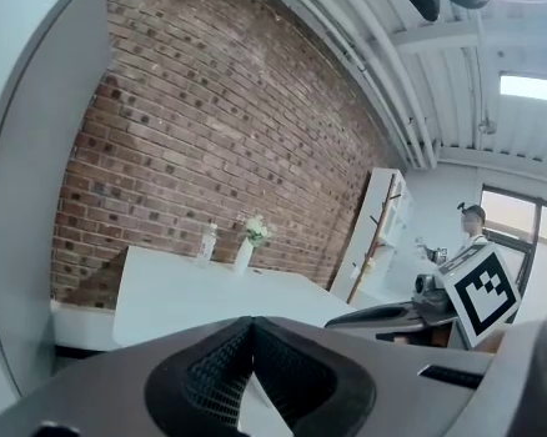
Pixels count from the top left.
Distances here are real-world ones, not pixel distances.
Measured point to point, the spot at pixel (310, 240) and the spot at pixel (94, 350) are 64.0 in apart.
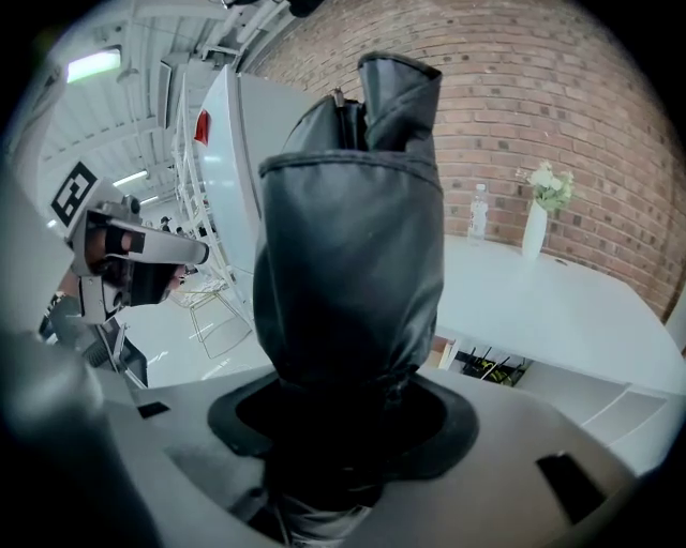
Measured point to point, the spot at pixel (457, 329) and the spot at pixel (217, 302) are 86.6 in apart.
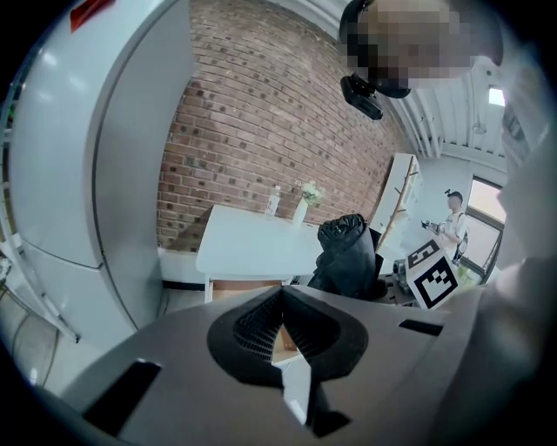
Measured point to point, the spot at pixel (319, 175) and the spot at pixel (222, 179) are 28.7 in apart.
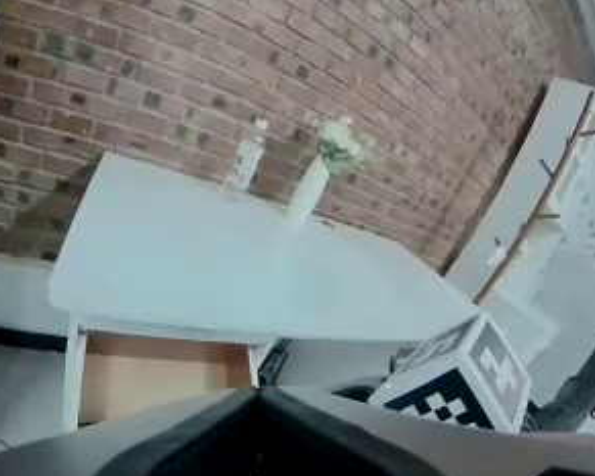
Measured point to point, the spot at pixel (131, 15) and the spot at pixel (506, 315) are 74.1 in apart.
